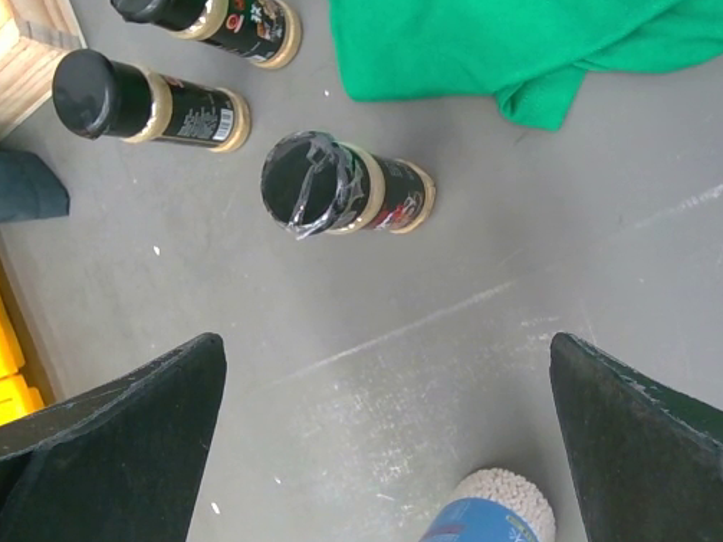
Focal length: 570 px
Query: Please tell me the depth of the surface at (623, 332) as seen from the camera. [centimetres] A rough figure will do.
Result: around 27 cm
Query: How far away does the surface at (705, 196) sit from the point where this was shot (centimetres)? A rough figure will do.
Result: around 25 cm
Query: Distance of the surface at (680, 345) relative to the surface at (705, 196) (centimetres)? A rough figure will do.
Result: around 7 cm
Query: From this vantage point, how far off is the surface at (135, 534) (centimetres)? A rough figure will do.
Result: around 10 cm
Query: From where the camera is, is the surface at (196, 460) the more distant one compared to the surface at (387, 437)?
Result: no
